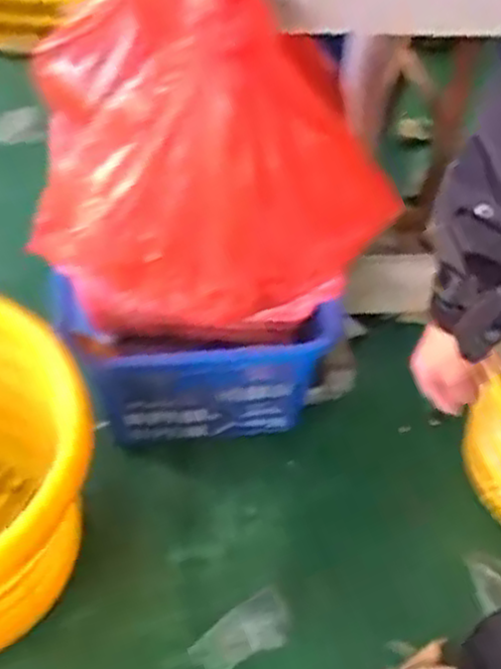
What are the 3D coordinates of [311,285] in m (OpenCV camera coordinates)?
(0.075, -0.054, 0.903)

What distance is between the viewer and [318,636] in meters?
1.153

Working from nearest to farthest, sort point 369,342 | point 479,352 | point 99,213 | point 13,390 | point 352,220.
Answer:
point 479,352, point 99,213, point 352,220, point 13,390, point 369,342

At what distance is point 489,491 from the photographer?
1165mm

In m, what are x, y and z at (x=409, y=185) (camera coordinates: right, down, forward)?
(0.406, -0.363, 1.906)

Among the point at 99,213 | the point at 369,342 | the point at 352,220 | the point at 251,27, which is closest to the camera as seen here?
the point at 251,27

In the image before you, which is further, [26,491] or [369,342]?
[369,342]

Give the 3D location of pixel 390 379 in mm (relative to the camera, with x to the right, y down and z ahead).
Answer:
(264, 90, 1364)

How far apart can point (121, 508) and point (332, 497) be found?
36.5cm

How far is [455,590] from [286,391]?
457 mm

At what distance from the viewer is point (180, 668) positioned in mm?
1011

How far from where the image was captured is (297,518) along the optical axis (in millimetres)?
1239

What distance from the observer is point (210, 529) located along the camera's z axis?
1.192 meters

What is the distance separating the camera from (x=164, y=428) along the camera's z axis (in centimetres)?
125.1

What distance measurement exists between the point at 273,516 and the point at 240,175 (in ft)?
2.187

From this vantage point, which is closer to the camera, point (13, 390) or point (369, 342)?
point (13, 390)

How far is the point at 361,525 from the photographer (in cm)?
125.3

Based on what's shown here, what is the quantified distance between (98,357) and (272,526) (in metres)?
0.436

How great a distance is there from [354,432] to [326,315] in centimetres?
27.6

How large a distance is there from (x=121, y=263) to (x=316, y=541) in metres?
0.645

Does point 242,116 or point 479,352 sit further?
point 242,116

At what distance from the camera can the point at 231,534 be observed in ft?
3.927

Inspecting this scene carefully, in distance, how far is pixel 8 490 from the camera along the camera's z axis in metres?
1.151
